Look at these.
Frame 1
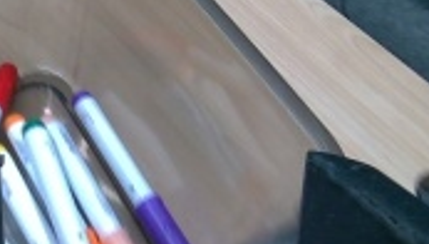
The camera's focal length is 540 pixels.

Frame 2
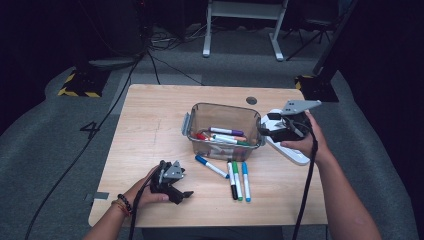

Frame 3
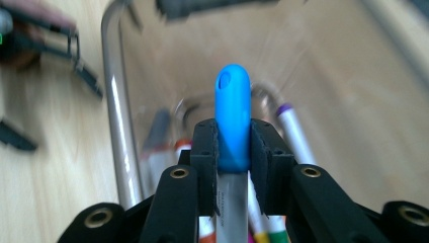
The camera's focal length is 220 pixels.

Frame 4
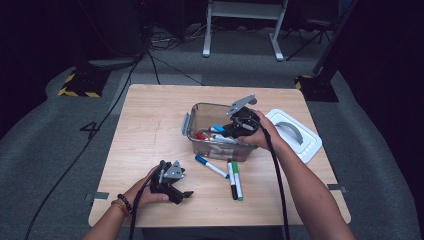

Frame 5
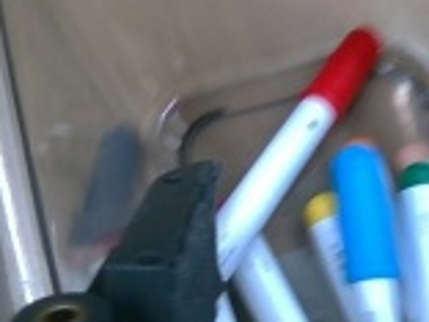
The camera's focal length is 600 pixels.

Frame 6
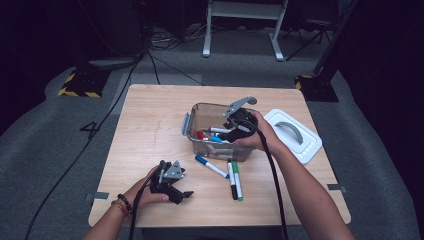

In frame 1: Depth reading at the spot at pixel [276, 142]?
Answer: Approximately 9.1 inches
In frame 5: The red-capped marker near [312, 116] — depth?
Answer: Approximately 8.5 inches
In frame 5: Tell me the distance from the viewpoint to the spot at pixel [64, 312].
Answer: Approximately 2.7 inches
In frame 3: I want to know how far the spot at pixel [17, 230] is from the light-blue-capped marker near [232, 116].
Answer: Approximately 9.1 inches
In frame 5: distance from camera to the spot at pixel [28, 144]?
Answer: Approximately 4.0 inches
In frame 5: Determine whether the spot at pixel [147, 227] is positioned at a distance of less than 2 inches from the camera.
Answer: No
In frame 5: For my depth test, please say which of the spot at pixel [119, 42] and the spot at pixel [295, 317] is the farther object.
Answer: The spot at pixel [119, 42]
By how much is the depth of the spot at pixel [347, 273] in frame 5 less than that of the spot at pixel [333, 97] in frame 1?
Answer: 9.2 inches
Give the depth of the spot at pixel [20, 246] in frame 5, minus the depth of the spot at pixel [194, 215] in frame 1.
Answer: -8.7 inches
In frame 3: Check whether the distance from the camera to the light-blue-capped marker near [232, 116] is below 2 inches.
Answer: No
